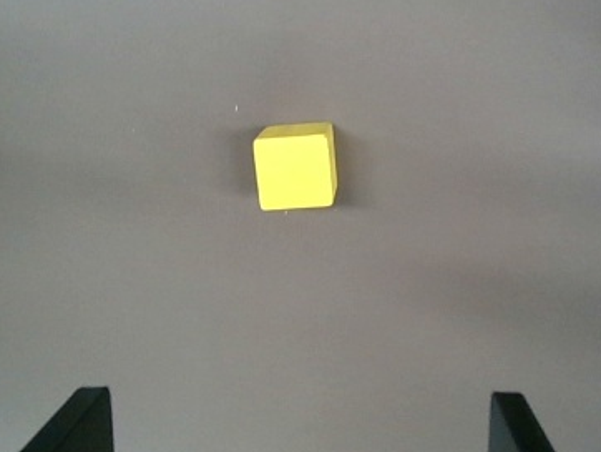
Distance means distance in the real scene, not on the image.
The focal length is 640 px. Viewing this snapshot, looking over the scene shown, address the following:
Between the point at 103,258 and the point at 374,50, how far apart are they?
0.264 metres

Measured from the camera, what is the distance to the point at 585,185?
0.452 meters

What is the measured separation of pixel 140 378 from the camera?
551mm

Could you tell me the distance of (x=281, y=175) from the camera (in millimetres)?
426

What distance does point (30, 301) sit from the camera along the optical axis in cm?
53.8

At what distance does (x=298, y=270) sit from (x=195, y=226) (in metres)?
0.085

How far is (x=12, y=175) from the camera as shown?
503mm

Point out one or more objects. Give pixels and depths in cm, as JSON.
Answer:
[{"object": "block", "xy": [294, 167], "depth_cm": 42.3}]

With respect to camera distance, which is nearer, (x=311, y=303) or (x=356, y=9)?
(x=356, y=9)

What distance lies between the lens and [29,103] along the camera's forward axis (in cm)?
48.2

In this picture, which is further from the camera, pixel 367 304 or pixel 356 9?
pixel 367 304

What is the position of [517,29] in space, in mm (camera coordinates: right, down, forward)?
(149, -135, 422)

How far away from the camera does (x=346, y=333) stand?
1.689 ft

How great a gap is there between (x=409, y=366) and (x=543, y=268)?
5.18 inches

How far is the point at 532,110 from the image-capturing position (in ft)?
1.441

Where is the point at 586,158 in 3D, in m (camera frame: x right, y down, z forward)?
(0.206, -0.048, 0.446)

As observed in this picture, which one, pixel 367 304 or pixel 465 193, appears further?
pixel 367 304

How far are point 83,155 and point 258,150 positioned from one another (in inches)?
5.92
